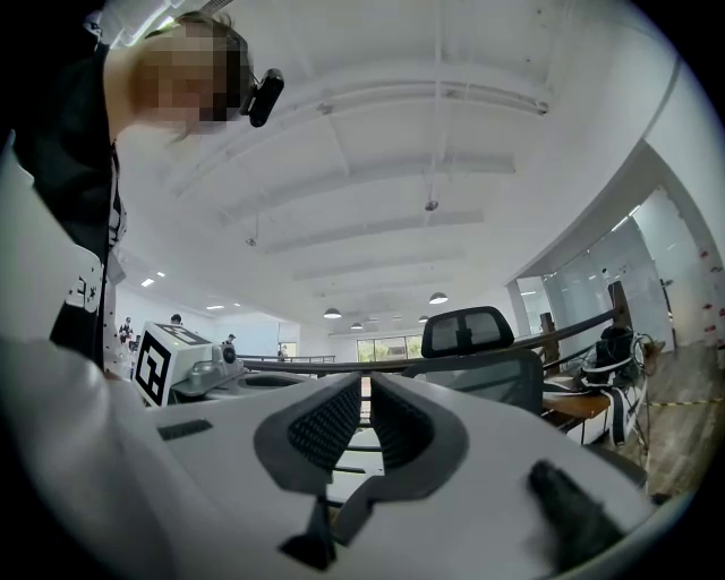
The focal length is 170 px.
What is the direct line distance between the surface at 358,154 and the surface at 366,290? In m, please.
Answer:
4.64 m
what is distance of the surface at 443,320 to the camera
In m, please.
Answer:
0.66 m
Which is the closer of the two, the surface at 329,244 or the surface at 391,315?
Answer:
the surface at 329,244
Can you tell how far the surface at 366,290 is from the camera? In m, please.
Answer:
6.30 m
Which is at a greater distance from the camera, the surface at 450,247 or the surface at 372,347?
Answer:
the surface at 372,347
